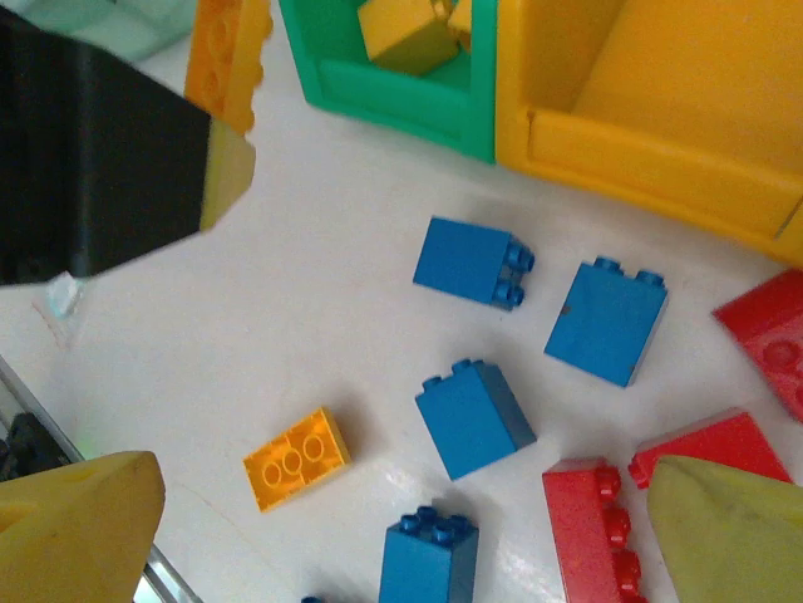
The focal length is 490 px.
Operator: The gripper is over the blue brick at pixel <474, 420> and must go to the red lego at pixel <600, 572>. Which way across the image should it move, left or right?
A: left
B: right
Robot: B
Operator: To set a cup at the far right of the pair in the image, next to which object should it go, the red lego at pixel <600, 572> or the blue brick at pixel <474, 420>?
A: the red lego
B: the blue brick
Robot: A
